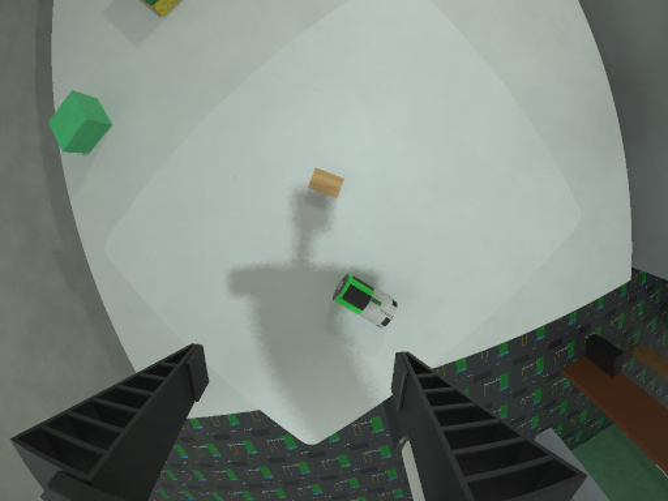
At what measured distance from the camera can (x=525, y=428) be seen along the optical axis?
5.003 feet

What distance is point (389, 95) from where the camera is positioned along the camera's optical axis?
30.2 cm

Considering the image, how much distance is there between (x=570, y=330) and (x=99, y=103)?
204.7 centimetres

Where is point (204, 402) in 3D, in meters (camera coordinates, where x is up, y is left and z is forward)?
(-0.208, 0.178, 0.375)

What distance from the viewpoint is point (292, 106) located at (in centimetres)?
30.2

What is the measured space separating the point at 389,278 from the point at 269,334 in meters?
0.151

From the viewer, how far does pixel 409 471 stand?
0.330 meters

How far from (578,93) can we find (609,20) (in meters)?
0.192

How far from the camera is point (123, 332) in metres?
0.352

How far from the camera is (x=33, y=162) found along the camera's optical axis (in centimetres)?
38.6

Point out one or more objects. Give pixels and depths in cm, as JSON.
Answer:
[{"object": "block", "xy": [325, 183], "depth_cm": 30.9}, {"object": "cube", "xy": [80, 123], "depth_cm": 24.7}, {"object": "battery", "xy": [365, 300], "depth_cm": 31.3}]

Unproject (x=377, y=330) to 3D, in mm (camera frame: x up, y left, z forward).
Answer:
(-92, -50, 355)

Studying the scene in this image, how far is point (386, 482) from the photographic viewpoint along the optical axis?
1.569 metres

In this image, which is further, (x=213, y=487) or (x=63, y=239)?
(x=213, y=487)

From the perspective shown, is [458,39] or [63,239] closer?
[458,39]

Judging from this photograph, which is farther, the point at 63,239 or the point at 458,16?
the point at 63,239

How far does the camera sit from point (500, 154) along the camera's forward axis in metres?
0.316

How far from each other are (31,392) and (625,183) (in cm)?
94.9
